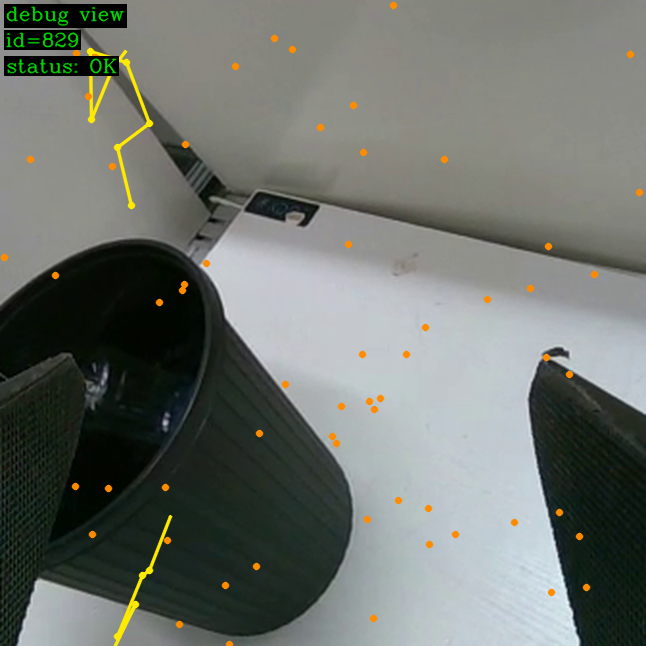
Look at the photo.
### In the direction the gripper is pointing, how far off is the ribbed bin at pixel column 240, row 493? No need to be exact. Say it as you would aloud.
thirteen centimetres

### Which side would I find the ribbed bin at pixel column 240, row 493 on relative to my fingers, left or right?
left

